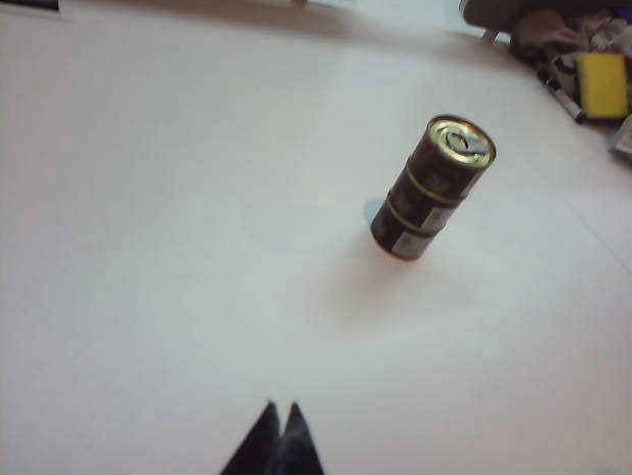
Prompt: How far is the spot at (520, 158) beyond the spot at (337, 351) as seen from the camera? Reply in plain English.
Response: Just about 28.4 cm.

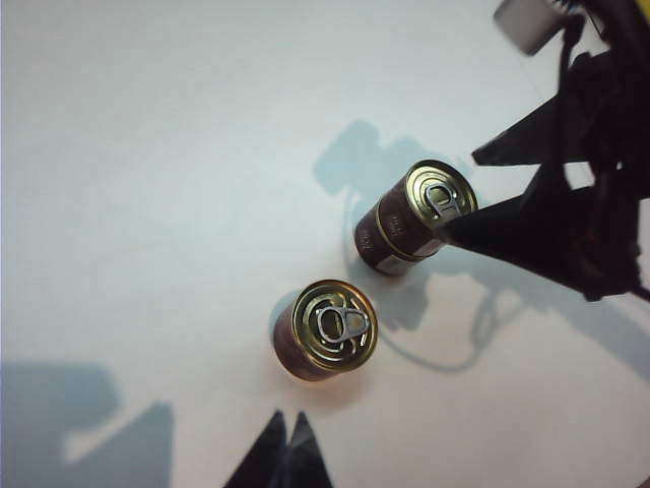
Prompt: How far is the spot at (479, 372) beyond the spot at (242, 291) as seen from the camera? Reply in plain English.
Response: Just about 4.7 cm.

